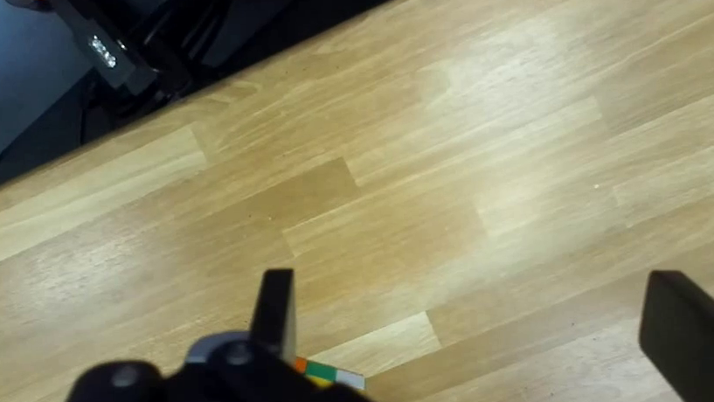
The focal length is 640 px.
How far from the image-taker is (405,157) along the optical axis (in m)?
0.38

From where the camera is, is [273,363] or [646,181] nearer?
[273,363]

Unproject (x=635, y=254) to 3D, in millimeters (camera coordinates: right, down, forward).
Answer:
(167, 32, 384)

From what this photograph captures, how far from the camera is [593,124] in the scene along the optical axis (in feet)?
1.22

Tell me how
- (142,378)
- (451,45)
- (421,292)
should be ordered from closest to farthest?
(142,378)
(451,45)
(421,292)

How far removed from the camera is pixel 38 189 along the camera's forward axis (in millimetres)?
378

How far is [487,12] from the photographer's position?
14.17 inches

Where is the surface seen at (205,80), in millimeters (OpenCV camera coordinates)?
(-110, -87, 467)

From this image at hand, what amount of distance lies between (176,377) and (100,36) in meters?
0.26

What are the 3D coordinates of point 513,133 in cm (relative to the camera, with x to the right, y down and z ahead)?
(9.0, -3.9, 37.2)

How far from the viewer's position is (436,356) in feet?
1.31

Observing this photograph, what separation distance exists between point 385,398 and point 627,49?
25.3cm

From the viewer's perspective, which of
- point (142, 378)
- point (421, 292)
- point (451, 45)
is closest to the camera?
point (142, 378)

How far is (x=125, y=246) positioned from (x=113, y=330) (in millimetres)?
55

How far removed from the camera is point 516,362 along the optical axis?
0.40m

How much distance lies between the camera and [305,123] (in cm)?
37.2

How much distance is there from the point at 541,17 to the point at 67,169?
0.935ft

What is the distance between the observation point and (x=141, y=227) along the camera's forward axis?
0.38 metres

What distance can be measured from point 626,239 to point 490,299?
87 mm

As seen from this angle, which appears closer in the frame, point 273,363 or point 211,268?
point 273,363

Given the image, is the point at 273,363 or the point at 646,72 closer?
the point at 273,363

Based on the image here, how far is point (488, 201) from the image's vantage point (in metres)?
0.38

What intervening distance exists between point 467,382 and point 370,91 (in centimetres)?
19.0
